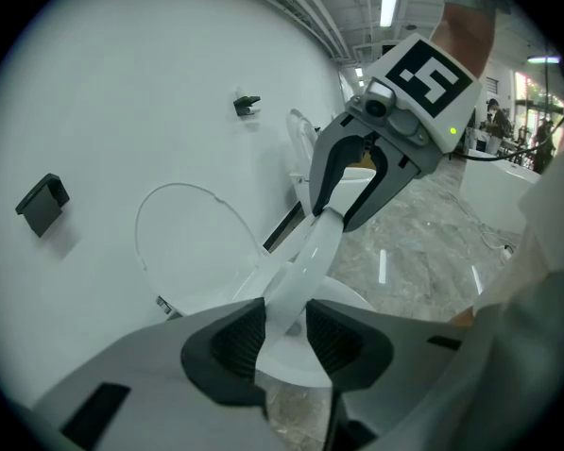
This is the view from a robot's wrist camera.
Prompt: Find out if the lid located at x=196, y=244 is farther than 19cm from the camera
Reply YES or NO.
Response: YES

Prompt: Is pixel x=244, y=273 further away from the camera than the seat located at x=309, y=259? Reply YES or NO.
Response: YES

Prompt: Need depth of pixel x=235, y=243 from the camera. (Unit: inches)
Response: 19.5in

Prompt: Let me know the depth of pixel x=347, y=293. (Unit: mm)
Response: 408mm

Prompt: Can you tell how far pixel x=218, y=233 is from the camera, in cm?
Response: 45.4cm

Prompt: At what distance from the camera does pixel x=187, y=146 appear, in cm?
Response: 59.9cm

